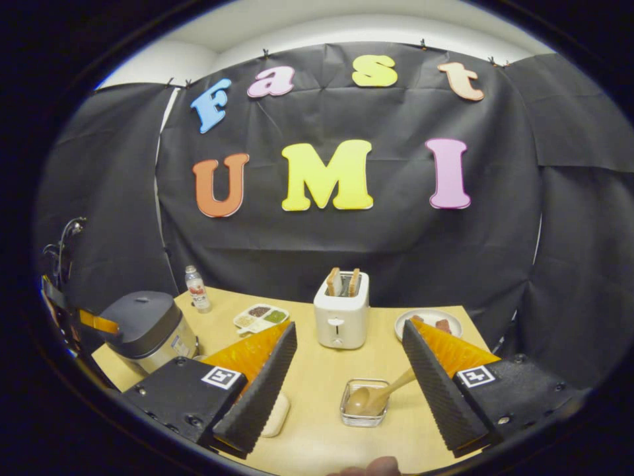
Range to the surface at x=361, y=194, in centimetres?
About 79 centimetres

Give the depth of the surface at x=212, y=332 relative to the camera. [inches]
About 22 inches

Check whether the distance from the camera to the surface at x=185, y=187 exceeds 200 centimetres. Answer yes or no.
No

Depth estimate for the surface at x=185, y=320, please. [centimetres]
About 44 centimetres

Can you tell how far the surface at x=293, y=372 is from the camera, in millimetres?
About 419 millimetres

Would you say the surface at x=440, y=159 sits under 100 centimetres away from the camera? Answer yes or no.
Yes

